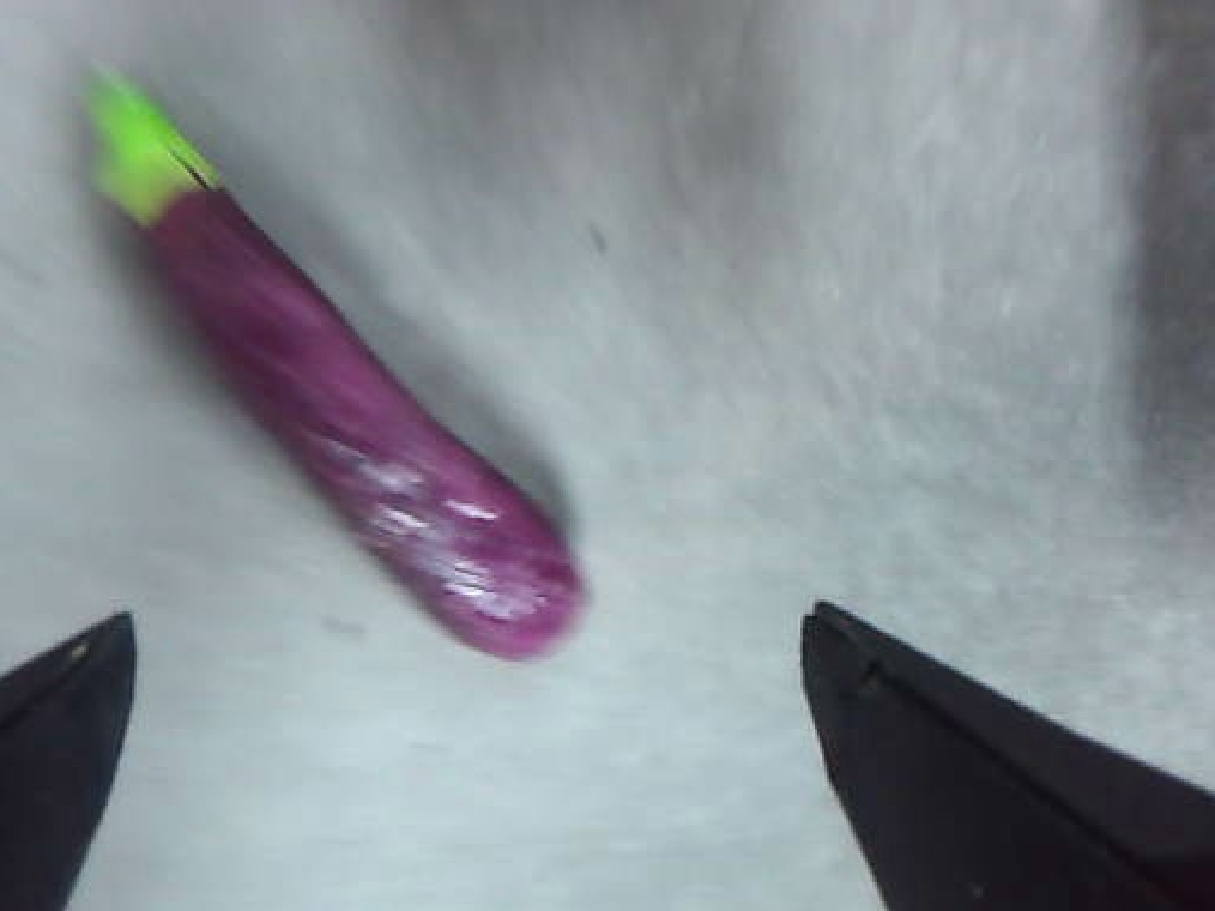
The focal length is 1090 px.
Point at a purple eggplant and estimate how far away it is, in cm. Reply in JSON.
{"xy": [458, 531], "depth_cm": 24.7}
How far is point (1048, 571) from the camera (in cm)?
30.8
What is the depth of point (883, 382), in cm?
30.0
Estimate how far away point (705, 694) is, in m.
0.297
